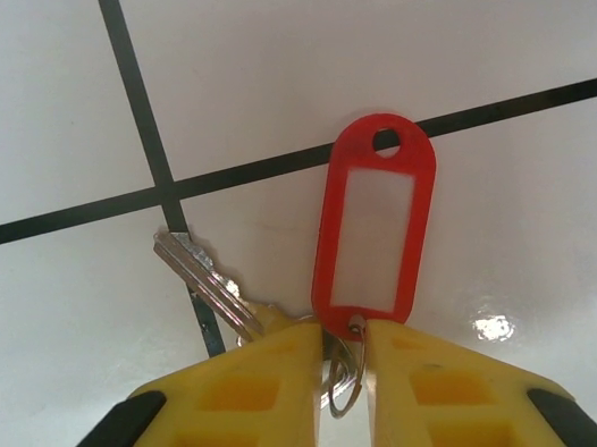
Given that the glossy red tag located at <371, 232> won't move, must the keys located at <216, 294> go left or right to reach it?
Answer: right
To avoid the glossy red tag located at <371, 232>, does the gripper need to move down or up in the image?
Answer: down
